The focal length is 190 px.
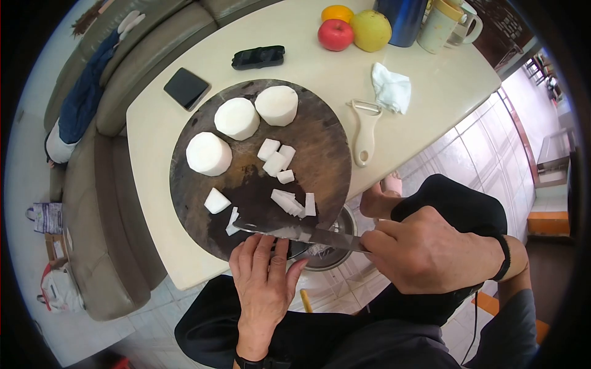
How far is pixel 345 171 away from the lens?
258 mm

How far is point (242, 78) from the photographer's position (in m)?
0.339

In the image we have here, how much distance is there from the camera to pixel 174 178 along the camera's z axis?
11.55 inches

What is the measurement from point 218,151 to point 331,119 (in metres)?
0.172

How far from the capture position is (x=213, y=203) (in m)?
0.268

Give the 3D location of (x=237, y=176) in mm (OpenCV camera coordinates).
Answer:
(-86, -28, 279)

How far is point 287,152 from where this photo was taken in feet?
0.861

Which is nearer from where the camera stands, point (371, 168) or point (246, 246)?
point (246, 246)

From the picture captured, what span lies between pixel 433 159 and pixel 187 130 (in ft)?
3.115

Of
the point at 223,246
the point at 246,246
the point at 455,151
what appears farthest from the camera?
the point at 455,151

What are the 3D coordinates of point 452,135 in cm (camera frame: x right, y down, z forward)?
(82.0, -30.7, 68.9)

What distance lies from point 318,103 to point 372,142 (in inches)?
4.21

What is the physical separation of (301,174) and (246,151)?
0.091m

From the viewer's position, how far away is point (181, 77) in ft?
1.168

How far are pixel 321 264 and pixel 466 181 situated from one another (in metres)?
0.837

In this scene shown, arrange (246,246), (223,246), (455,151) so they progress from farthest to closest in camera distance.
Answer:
(455,151) > (223,246) > (246,246)

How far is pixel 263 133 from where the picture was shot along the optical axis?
10.93 inches

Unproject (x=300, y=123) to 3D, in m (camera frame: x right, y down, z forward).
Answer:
(0.010, -0.107, 0.272)

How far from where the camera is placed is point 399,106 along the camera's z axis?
27.2cm

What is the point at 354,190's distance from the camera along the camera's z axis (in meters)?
0.293

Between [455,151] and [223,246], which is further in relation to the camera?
[455,151]

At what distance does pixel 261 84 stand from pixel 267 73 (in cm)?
7.8

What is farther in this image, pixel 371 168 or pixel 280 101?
pixel 371 168
